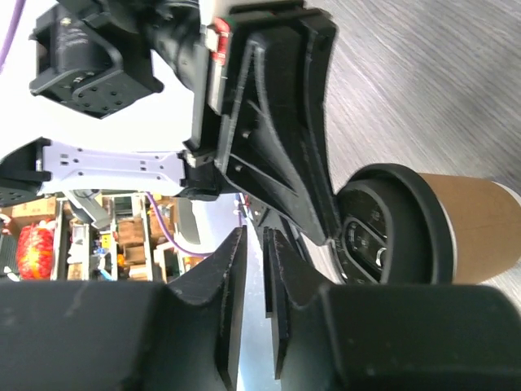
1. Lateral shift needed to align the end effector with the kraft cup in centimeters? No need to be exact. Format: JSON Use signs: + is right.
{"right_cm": 12}
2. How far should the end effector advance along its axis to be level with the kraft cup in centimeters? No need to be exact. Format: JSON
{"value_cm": 2}
